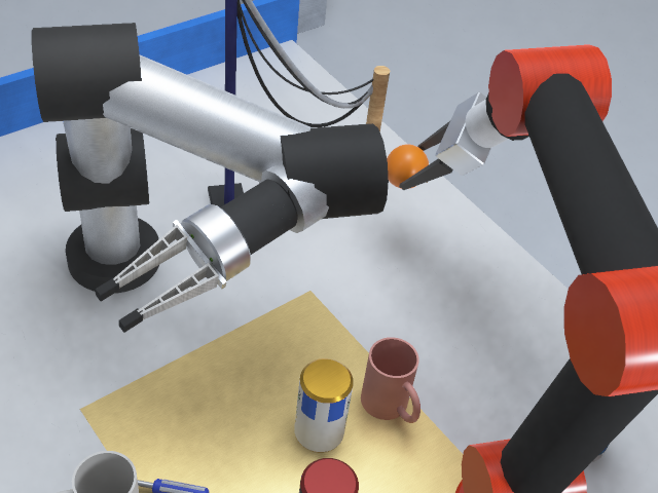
What's the depth to the surface at x=317, y=350? Roughly is fine.
1.3 metres
Straight-line distance, the can at x=323, y=405 to the surface at x=101, y=254? Roughly is fine.
0.4 metres
From where this photo was taken, how far away is the can at x=323, y=405? Roughly is fine.
1.1 metres
camera to the surface at x=283, y=320 longer than camera to the screwdriver at x=172, y=487?
yep
How much farther from the viewer is the surface at x=87, y=223 than the surface at x=65, y=59? Roughly is fine.
0.3 metres
how far the screwdriver at x=172, y=487 from the mug at x=389, y=389
Roughly is fine.
0.3 metres
Camera distance of the mug at x=389, y=389? Roughly is fine.
1.2 metres
how far the surface at x=65, y=59 from the surface at x=104, y=239
Roughly is fine.
0.4 metres
